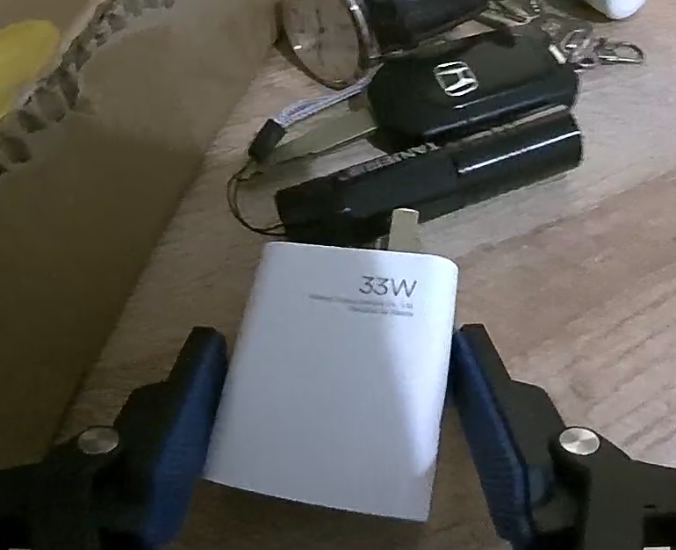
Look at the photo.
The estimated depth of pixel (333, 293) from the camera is 11.2 cm.
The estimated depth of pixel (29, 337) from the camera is 11.0 cm.
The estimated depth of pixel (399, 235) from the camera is 12.9 cm.
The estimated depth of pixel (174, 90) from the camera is 13.4 cm.
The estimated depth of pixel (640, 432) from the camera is 11.5 cm.
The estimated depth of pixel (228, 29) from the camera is 14.9 cm.
